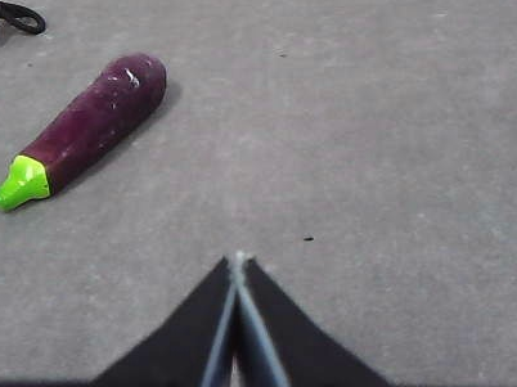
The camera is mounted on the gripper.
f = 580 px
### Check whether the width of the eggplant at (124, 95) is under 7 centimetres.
Yes.

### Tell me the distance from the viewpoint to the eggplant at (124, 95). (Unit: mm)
Roughly 388 millimetres.

